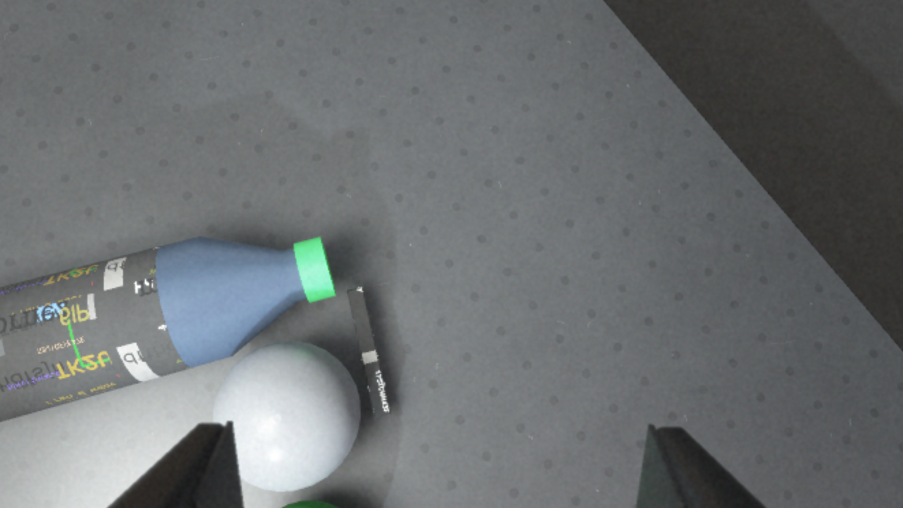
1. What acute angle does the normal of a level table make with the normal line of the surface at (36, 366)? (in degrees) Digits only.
28
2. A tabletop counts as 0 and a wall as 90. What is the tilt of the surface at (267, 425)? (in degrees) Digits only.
9
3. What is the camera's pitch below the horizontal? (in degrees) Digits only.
79
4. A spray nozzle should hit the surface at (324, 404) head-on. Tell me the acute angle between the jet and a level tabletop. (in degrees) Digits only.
54
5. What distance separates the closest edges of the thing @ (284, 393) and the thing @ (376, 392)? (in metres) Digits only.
0.008
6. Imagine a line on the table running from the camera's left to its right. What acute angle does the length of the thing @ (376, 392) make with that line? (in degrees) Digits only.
76
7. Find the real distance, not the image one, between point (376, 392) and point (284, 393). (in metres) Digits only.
0.060
